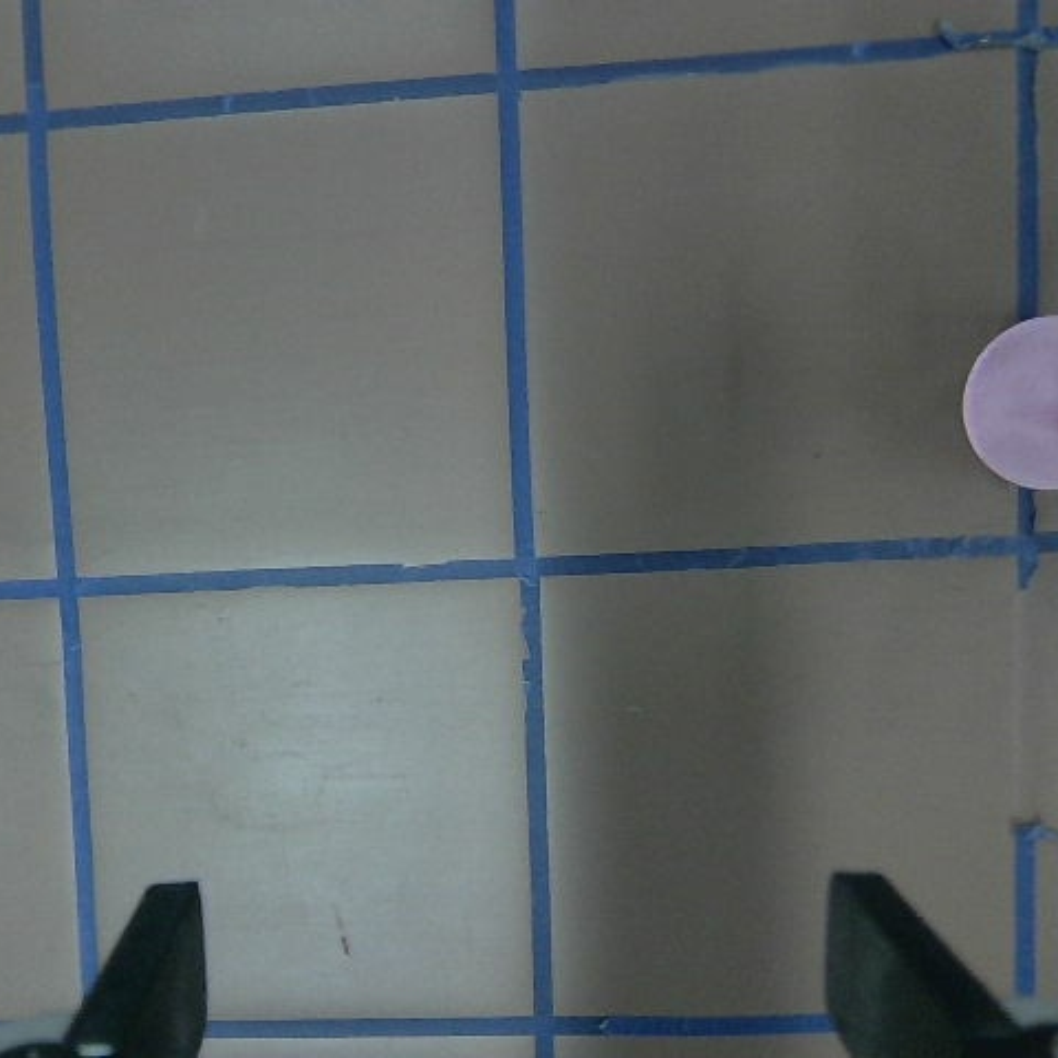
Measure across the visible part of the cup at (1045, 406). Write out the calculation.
Actual size ≈ 7.5 cm
Endpoints: (1045, 318), (1045, 490)
Size in pixels = 490 - 318 = 172 px
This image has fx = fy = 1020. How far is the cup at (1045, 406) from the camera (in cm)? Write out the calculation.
Distance = focal length × actual size / size in pixels = 1020 × 7.5 / 172 = 44.5 cm
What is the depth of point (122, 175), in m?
0.522
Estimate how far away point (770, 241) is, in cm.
49.7
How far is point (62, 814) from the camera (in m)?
0.546
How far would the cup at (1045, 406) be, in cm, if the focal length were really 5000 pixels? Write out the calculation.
Distance = focal length × actual size / size in pixels = 5000 × 7.5 / 172 = 218.0 cm
